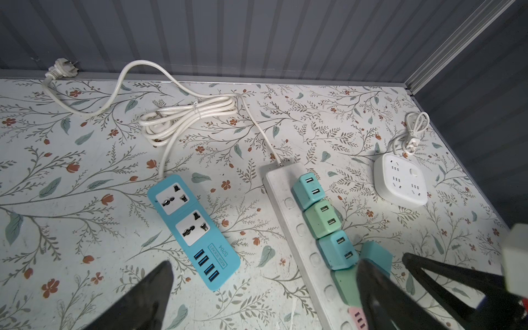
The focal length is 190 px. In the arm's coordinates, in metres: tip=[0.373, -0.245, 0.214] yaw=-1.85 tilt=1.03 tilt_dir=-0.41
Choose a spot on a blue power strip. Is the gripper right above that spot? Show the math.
Blue power strip: at (213, 257)
Where the gripper would land: (233, 281)
Gap right in the picture ≈ -0.030 m
Gap up in the picture ≈ 0.025 m
Picture right, in the arm's axes = (cos(yaw), sin(yaw)) = (cos(-1.85), sin(-1.85)) = (-0.276, -0.961)
Picture up, in the arm's axes = (-sin(yaw), cos(yaw)) = (0.961, -0.276)
Move = gap right · picture right + gap up · picture up = -0.030 · (-0.276, -0.961) + 0.025 · (0.961, -0.276) = (0.032, 0.022) m
Target = tip + move = (0.373, -0.245) + (0.032, 0.022) = (0.405, -0.223) m
Length of the move = √(0.032² + 0.022²) = 0.039 m
Lined up (within 0.02 m)? 0.039 ≥ 0.02, so no
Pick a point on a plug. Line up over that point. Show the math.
Plug: at (336, 248)
Where the gripper would land: (233, 281)
Gap right in the picture ≈ 0.123 m
Gap up in the picture ≈ 0.032 m
Picture right, in the arm's axes = (cos(yaw), sin(yaw)) = (cos(-1.85), sin(-1.85)) = (-0.276, -0.961)
Picture up, in the arm's axes = (-sin(yaw), cos(yaw)) = (0.961, -0.276)
Move = gap right · picture right + gap up · picture up = 0.123 · (-0.276, -0.961) + 0.032 · (0.961, -0.276) = (-0.003, -0.127) m
Target = tip + move = (0.373, -0.245) + (-0.003, -0.127) = (0.370, -0.372) m
Length of the move = √((-0.003)² + (-0.127)²) = 0.127 m
Lined up before moving (within 0.02 m)? 0.127 ≥ 0.02, so no
